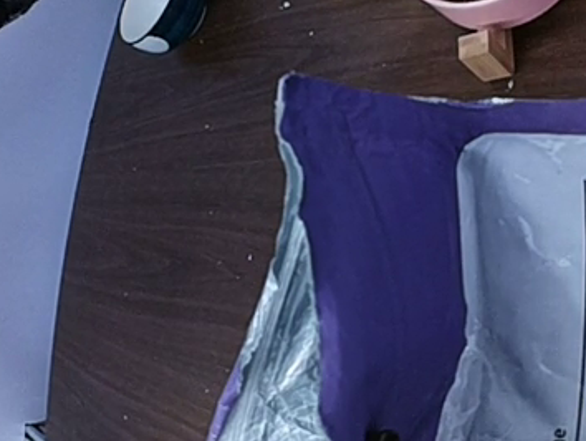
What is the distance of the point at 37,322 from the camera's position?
747 mm

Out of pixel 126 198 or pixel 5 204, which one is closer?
pixel 126 198

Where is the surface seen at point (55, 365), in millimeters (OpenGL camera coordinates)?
(-316, -197, -691)

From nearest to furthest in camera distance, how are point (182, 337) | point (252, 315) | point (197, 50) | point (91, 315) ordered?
point (252, 315) → point (182, 337) → point (197, 50) → point (91, 315)

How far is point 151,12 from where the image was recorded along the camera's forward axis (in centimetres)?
55.6

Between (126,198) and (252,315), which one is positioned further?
(126,198)

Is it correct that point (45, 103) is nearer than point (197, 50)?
No

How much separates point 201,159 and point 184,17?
0.504 feet

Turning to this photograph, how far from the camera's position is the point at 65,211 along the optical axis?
776mm

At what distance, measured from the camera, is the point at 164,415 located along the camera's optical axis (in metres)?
0.516

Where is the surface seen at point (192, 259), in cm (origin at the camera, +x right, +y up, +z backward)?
(-9.4, -3.7, -52.5)

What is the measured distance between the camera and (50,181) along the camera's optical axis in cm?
75.9

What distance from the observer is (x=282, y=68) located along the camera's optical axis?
49.0 centimetres

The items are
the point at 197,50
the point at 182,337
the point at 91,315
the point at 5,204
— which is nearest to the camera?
the point at 182,337

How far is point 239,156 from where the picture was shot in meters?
0.505

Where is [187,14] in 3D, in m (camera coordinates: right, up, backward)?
(-0.114, 0.213, -0.557)

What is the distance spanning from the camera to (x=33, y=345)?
0.742 meters

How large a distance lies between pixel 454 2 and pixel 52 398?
672 mm

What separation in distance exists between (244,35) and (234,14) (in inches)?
1.51

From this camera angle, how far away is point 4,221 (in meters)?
0.710

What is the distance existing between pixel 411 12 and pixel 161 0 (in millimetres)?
280

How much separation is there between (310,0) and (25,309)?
1.871ft

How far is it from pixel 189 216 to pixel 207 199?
0.029 metres
